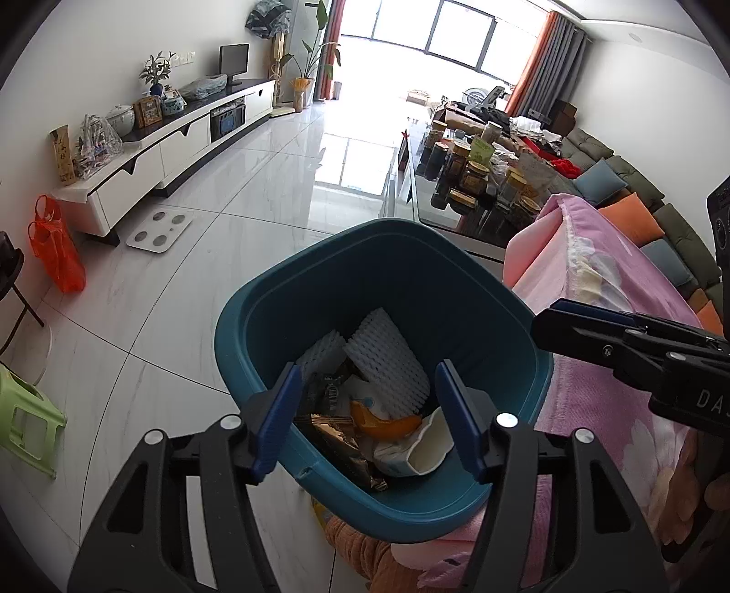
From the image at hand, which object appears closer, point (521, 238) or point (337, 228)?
point (521, 238)

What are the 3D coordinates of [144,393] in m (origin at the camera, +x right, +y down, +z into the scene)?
(-0.691, 0.307, 0.615)

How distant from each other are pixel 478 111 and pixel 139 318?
3225 mm

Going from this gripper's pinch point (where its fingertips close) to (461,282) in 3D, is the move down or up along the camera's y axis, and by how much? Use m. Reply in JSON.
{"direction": "up", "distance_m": 0.045}

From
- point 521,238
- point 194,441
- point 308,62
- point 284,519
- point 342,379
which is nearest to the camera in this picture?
point 194,441

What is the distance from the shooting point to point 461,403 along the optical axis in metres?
0.088

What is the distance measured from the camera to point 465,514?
9.8 cm

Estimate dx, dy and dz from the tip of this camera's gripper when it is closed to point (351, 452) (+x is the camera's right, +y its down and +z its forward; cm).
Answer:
(-1.4, 9.6, 7.5)

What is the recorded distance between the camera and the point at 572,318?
9.4 centimetres

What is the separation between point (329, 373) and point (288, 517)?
59.4 cm

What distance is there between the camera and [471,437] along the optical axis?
7.4cm

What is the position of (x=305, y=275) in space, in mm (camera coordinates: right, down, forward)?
(-43, -13, 188)

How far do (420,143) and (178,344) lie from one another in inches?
51.15

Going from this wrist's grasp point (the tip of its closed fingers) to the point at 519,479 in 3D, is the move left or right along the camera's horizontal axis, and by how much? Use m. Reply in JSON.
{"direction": "right", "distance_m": 0.038}

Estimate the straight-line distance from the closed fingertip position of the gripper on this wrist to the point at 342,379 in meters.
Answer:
0.141

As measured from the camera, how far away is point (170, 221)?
3.487ft

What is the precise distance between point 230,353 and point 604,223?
42.4cm

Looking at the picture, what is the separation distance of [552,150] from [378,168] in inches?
68.94

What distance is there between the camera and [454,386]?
9.7 cm

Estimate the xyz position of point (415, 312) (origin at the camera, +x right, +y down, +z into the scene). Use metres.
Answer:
(0.045, 0.017, 0.270)

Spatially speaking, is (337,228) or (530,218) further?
(337,228)

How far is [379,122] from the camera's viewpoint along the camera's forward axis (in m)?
2.654

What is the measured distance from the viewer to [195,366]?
72.6 centimetres

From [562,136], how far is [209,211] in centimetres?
347.8

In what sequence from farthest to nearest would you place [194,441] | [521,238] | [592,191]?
[592,191] → [521,238] → [194,441]

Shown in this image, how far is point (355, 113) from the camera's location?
106.81 inches

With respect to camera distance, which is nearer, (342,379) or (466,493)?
(466,493)
